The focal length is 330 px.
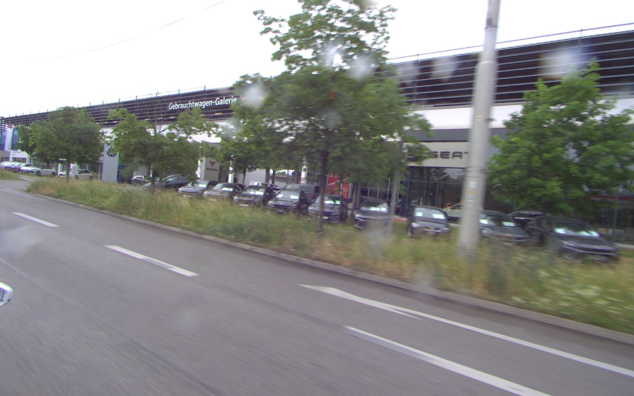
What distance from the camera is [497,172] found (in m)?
14.8

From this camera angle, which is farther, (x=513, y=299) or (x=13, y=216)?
(x=13, y=216)

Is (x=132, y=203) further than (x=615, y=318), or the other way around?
(x=132, y=203)

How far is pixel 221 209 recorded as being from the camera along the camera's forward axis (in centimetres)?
1265

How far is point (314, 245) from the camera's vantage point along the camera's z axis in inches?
366

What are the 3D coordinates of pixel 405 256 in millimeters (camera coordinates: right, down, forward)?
(2149, 1190, 8095)

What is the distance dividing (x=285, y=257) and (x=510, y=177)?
11.3 m

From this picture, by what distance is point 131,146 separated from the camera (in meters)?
15.0

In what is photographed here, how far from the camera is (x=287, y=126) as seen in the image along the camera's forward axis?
962 centimetres

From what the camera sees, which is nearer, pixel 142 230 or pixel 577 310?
pixel 577 310

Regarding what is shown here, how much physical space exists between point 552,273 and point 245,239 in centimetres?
797

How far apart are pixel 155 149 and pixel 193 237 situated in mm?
5254

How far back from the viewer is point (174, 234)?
10.7m

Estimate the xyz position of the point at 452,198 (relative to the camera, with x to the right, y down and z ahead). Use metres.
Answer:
(16.70, -1.06, 40.72)

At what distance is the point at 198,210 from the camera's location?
12.2m

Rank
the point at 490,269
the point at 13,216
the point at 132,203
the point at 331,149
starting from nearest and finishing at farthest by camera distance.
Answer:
the point at 490,269 → the point at 331,149 → the point at 13,216 → the point at 132,203

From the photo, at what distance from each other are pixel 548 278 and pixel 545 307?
155cm

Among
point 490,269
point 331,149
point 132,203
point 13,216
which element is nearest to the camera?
point 490,269

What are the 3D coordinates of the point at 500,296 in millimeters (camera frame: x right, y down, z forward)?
(3630, 1712, 6494)

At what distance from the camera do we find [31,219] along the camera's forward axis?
974 cm

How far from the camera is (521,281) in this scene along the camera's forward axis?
6.80 m

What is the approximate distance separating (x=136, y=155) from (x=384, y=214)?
37.5 ft

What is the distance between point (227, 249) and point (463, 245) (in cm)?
626
